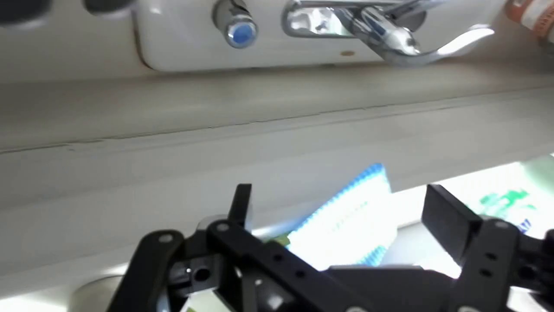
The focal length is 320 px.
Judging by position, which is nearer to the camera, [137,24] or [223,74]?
[137,24]

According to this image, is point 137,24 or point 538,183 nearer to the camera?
point 137,24

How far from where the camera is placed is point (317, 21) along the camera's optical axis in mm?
458

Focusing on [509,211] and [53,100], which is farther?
[509,211]

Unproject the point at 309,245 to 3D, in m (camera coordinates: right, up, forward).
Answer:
(0.031, -0.090, 0.326)

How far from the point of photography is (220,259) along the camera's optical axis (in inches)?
4.31

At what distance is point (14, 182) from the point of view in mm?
321

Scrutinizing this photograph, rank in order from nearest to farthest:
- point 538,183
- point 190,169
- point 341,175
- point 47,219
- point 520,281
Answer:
1. point 520,281
2. point 47,219
3. point 190,169
4. point 341,175
5. point 538,183

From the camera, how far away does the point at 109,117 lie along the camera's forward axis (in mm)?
382

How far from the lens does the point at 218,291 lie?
0.113m

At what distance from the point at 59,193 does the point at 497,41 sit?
0.788 m

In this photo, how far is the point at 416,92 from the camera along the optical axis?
21.64 inches

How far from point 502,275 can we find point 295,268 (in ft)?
0.178

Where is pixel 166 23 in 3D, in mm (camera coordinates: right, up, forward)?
(-136, 162, 382)

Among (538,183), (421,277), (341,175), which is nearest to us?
(421,277)

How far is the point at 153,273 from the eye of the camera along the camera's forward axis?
9.0 centimetres

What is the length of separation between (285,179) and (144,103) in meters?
0.202

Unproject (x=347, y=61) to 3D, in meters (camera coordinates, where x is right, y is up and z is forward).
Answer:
(0.115, 0.162, 0.536)

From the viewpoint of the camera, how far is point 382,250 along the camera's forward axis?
0.416m

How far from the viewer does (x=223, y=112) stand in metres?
0.428

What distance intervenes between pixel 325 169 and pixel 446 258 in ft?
0.770

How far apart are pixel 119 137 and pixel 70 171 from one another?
0.066 metres

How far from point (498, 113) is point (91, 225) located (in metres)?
0.680
